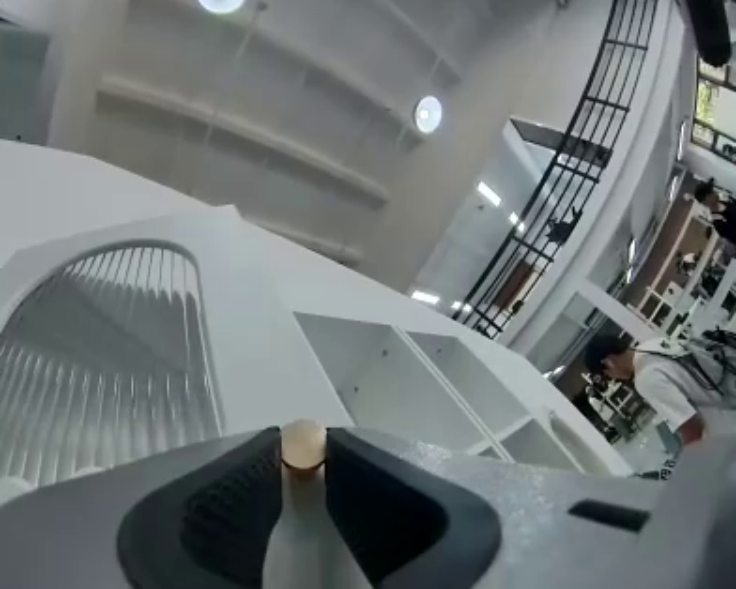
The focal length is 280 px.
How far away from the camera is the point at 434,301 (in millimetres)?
6641

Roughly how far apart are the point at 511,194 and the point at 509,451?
6.485m

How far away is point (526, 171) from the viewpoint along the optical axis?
568.0cm

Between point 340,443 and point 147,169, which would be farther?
point 147,169

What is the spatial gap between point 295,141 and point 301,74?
1023mm

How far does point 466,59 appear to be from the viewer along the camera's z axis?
173.14 inches

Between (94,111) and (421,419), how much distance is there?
184.87 inches

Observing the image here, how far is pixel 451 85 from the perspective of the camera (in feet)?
15.202

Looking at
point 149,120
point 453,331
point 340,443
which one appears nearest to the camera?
point 340,443

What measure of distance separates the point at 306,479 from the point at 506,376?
1780 millimetres

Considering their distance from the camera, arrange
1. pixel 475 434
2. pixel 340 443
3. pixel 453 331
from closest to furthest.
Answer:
1. pixel 340 443
2. pixel 475 434
3. pixel 453 331

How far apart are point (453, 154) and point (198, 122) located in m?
4.403

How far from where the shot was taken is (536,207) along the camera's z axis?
4489 mm

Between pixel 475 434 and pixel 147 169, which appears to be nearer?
pixel 475 434

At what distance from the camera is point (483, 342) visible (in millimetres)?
2015

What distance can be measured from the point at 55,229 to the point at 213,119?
143.45 inches

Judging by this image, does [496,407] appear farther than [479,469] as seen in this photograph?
Yes

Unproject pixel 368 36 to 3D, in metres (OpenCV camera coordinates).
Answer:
(0.225, -3.896, 3.472)

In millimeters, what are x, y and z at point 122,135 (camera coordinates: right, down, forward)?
(-3165, -2213, 2586)

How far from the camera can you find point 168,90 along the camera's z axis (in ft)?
8.604

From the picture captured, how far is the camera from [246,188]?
13.257 feet

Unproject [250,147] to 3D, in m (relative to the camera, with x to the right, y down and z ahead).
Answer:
(-1.667, -2.241, 3.689)

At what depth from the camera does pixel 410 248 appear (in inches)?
228.27
